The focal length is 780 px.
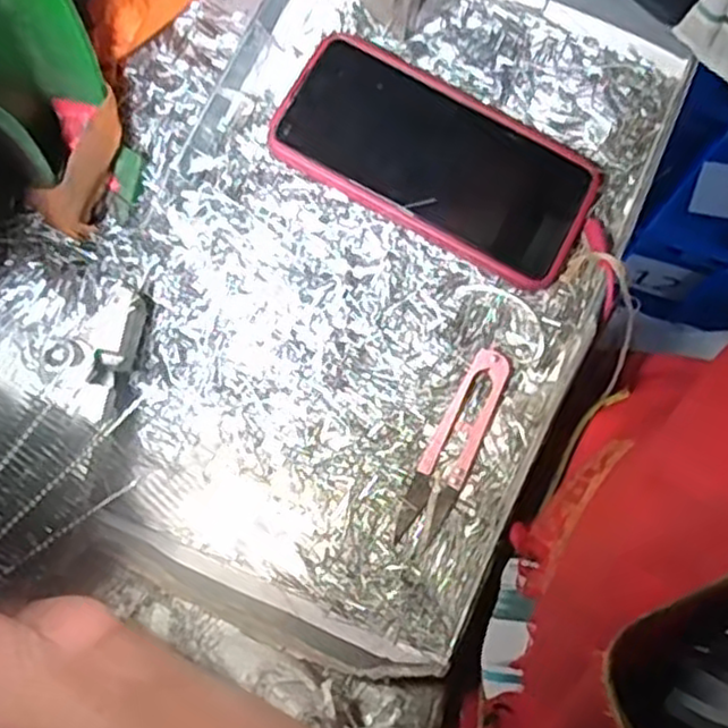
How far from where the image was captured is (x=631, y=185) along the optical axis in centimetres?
41.6

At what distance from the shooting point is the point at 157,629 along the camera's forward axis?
358 mm

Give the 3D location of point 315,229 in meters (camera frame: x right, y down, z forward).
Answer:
(-0.024, -0.066, 0.392)

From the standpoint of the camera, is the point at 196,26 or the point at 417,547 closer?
the point at 417,547

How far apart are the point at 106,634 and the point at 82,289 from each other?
5.54 inches

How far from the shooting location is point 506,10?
17.34 inches

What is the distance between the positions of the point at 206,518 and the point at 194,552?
17 millimetres

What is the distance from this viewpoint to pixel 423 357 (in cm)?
38.9

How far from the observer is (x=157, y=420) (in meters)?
0.376

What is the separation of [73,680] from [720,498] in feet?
0.704

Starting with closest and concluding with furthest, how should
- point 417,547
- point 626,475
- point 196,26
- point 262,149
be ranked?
point 626,475 → point 417,547 → point 262,149 → point 196,26

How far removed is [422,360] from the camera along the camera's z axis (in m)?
0.389

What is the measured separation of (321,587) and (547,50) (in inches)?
12.22

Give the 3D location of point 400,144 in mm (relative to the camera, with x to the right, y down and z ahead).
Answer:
(19, -113, 409)

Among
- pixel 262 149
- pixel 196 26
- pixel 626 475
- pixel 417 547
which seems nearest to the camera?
pixel 626 475

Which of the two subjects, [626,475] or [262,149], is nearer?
[626,475]

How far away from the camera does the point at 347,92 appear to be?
40.8 centimetres

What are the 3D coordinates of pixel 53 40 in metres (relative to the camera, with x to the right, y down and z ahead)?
(-0.135, -0.141, 0.353)

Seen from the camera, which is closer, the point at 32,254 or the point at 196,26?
the point at 32,254

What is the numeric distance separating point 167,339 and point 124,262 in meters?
0.039

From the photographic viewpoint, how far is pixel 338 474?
37.4 centimetres

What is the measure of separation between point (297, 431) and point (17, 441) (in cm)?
12.6

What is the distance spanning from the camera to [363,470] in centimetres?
37.4
